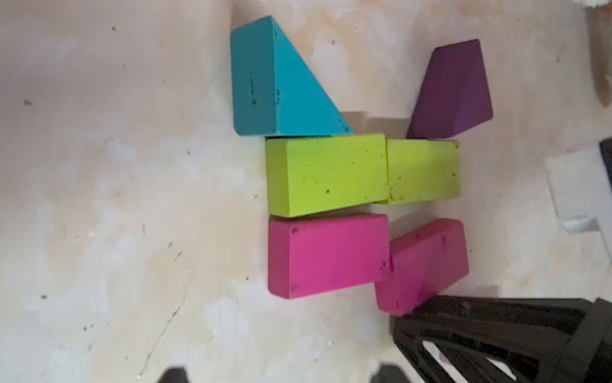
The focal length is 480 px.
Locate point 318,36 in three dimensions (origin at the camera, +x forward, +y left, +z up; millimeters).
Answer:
(220, -6, 69)

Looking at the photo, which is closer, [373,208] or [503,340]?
[503,340]

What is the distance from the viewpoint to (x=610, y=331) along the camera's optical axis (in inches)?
8.41

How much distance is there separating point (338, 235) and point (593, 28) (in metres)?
0.35

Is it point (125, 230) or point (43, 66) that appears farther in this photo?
point (125, 230)

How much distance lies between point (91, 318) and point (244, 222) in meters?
0.07

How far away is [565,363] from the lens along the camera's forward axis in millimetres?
194

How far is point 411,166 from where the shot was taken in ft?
0.80

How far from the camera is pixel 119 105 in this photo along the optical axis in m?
0.16

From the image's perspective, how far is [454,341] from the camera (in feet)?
0.75

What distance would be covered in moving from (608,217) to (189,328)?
0.15m

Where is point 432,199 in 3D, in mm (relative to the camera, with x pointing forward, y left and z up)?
(254, -64, -2)

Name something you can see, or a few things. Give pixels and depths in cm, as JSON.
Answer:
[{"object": "purple wedge", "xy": [455, 92], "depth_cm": 25.2}, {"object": "teal wedge", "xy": [273, 85], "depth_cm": 17.1}]

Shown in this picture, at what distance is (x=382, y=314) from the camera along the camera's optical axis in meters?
0.26

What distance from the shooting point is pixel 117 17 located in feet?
0.52

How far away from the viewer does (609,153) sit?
17.5cm

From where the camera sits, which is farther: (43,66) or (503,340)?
(503,340)

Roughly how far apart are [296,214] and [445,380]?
0.11 m
